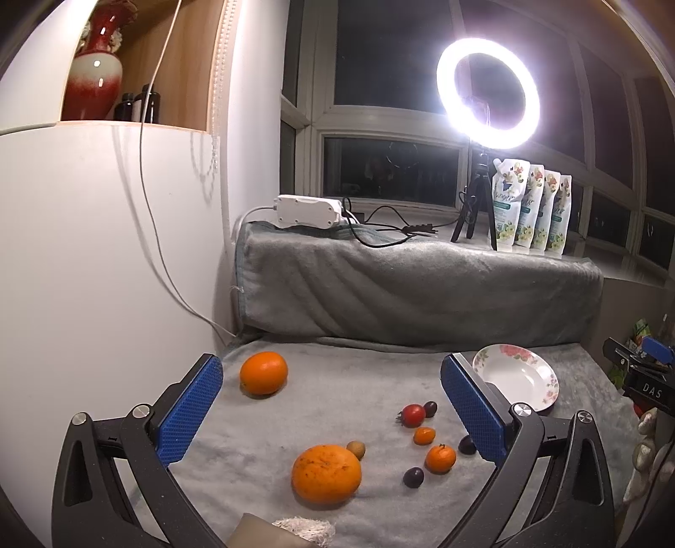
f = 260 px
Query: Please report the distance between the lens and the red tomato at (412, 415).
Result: 306 millimeters.
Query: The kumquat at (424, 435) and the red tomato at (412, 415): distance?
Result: 36 millimeters.
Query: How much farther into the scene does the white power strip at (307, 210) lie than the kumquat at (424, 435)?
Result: 177 millimeters.
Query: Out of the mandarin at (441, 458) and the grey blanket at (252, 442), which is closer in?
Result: The mandarin.
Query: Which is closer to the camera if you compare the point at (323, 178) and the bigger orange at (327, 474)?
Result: The bigger orange at (327, 474).
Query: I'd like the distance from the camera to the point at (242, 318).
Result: 434 millimeters.
